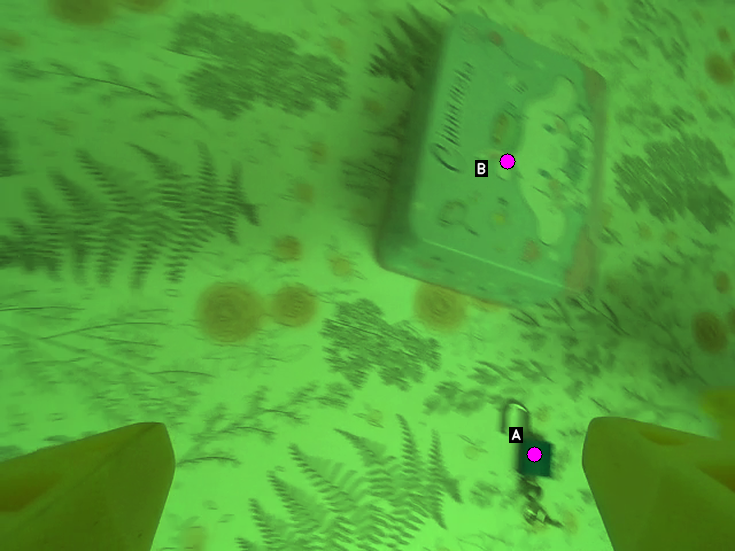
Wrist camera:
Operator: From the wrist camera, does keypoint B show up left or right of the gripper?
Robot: Right
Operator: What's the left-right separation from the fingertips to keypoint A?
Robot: Right 4.4 inches
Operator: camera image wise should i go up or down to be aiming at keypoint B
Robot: Up
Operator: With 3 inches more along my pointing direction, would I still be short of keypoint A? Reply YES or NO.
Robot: YES
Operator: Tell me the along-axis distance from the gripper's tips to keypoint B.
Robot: Approximately 8.4 inches
